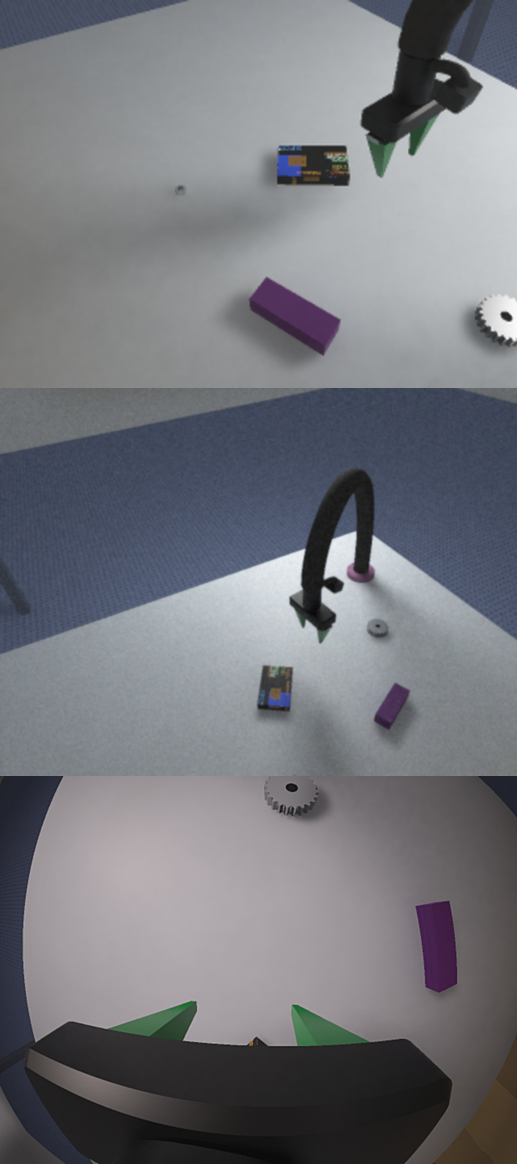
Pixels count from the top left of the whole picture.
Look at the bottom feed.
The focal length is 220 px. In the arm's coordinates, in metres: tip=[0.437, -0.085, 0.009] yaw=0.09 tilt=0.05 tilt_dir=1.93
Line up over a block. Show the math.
Block: pixel (438, 945)
Going straight down, the gripper lands at: (251, 978)
Gap right in the image ≈ 0.209 m
Gap up in the image ≈ 0.049 m
Image right, in the arm's axes = (cos(yaw), sin(yaw)) = (cos(0.09), sin(0.09)) = (0.996, 0.090)
Image up, in the arm's axes = (-sin(yaw), cos(yaw)) = (-0.090, 0.996)
Move = gap right · image right + gap up · image up = 0.209 · (0.996, 0.090) + 0.049 · (-0.090, 0.996) = (0.204, 0.068) m
Goal = tip + move = (0.437, -0.085) + (0.204, 0.068) = (0.641, -0.017) m
Distance to move = √(0.204² + 0.068²) = 0.215 m
Lined up before moving (within 0.02 m)? 0.215 ≥ 0.02, so no
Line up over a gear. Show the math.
Gear: pixel (291, 799)
Going straight down, the gripper lands at: (251, 978)
Gap right in the image ≈ 0.036 m
Gap up in the image ≈ 0.191 m
Image right, in the arm's axes = (cos(yaw), sin(yaw)) = (cos(0.09), sin(0.09)) = (0.996, 0.090)
Image up, in the arm's axes = (-sin(yaw), cos(yaw)) = (-0.090, 0.996)
Move = gap right · image right + gap up · image up = 0.036 · (0.996, 0.090) + 0.191 · (-0.090, 0.996) = (0.019, 0.193) m
Goal = tip + move = (0.437, -0.085) + (0.019, 0.193) = (0.456, 0.108) m
Distance to move = √(0.019² + 0.193²) = 0.194 m
Lined up before moving (within 0.02 m)? 0.194 ≥ 0.02, so no
